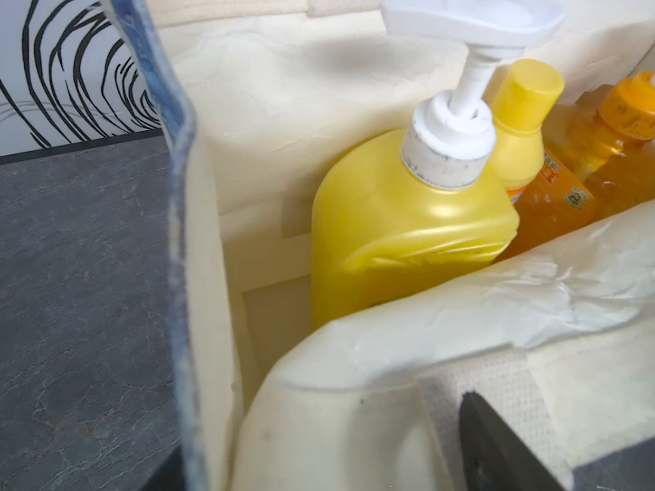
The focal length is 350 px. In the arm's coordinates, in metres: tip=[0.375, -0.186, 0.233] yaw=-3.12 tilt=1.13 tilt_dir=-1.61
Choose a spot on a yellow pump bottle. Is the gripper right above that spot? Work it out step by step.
Yellow pump bottle: pixel (405, 221)
Where the gripper would land: (348, 407)
Offset right in the image ≈ 0.027 m
Offset up in the image ≈ 0.069 m
Image right, in the arm's axes = (cos(yaw), sin(yaw)) = (cos(-3.12), sin(-3.12)) = (-1.000, -0.022)
Image up, in the arm's axes = (-sin(yaw), cos(yaw)) = (0.022, -1.000)
Move = offset right × image right + offset up × image up = 0.027 × (-1.000, -0.022) + 0.069 × (0.022, -1.000) = (-0.025, -0.070) m
New position = tip + move = (0.375, -0.186) + (-0.025, -0.070) = (0.350, -0.256) m
Distance to move = √((-0.025)² + (-0.070)²) = 0.074 m
Lined up (within 0.02 m)? 0.074 ≥ 0.02, so no
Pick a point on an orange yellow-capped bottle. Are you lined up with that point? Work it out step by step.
Orange yellow-capped bottle: pixel (525, 105)
Where the gripper would land: (348, 407)
Offset right in the image ≈ 0.089 m
Offset up in the image ≈ 0.126 m
Image right, in the arm's axes = (cos(yaw), sin(yaw)) = (cos(-3.12), sin(-3.12)) = (-1.000, -0.022)
Image up, in the arm's axes = (-sin(yaw), cos(yaw)) = (0.022, -1.000)
Move = offset right × image right + offset up × image up = 0.089 × (-1.000, -0.022) + 0.126 × (0.022, -1.000) = (-0.086, -0.128) m
New position = tip + move = (0.375, -0.186) + (-0.086, -0.128) = (0.289, -0.314) m
Distance to move = √((-0.086)² + (-0.128)²) = 0.154 m
Lined up (within 0.02 m)? 0.154 ≥ 0.02, so no
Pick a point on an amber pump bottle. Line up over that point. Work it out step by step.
Amber pump bottle: pixel (612, 144)
Where the gripper would land: (348, 407)
Offset right in the image ≈ 0.174 m
Offset up in the image ≈ 0.147 m
Image right, in the arm's axes = (cos(yaw), sin(yaw)) = (cos(-3.12), sin(-3.12)) = (-1.000, -0.022)
Image up, in the arm's axes = (-sin(yaw), cos(yaw)) = (0.022, -1.000)
Move = offset right × image right + offset up × image up = 0.174 × (-1.000, -0.022) + 0.147 × (0.022, -1.000) = (-0.171, -0.151) m
New position = tip + move = (0.375, -0.186) + (-0.171, -0.151) = (0.204, -0.337) m
Distance to move = √((-0.171)² + (-0.151)²) = 0.228 m
Already lined up (within 0.02 m)? 0.228 ≥ 0.02, so no
